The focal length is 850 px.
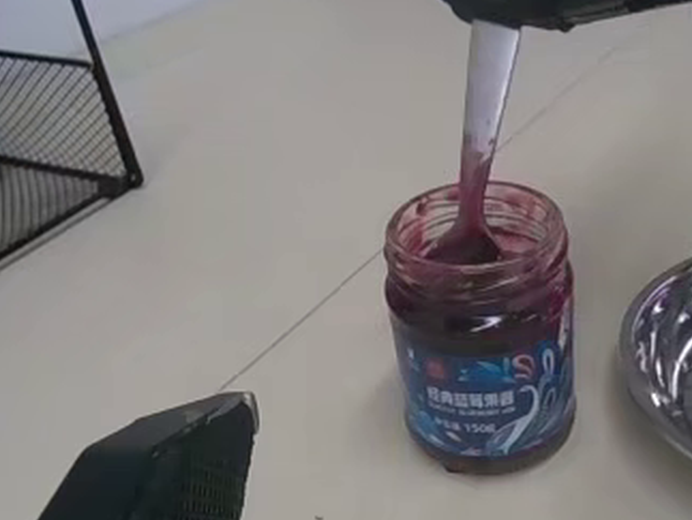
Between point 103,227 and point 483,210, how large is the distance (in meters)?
0.261

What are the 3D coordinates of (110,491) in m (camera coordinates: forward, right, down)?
(0.072, -0.019, 0.019)

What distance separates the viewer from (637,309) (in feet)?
0.938

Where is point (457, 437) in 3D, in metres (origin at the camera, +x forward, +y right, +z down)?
(0.256, 0.034, 0.055)

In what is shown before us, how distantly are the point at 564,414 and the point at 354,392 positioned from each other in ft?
0.268

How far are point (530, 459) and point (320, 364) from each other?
0.098 meters

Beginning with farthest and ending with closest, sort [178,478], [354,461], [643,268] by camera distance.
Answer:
[643,268] > [354,461] > [178,478]

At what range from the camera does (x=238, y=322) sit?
0.362m

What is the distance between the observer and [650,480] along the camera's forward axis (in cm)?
24.9

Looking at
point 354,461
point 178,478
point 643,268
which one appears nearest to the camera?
point 178,478

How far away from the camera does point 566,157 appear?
1.462 ft

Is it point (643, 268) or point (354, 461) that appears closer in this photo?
point (354, 461)

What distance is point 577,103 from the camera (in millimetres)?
502

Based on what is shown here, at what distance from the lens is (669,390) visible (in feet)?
0.882

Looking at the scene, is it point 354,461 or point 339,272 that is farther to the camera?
point 339,272

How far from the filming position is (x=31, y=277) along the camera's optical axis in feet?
1.382

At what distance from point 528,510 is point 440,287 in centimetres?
7.7

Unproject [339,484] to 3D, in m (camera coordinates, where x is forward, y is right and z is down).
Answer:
(0.273, -0.002, 0.073)

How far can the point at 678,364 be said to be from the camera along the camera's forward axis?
279 millimetres

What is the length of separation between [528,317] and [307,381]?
4.46 inches

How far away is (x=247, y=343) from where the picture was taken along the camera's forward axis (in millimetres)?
348

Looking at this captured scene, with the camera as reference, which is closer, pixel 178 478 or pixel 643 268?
pixel 178 478

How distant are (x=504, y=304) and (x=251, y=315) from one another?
0.158m
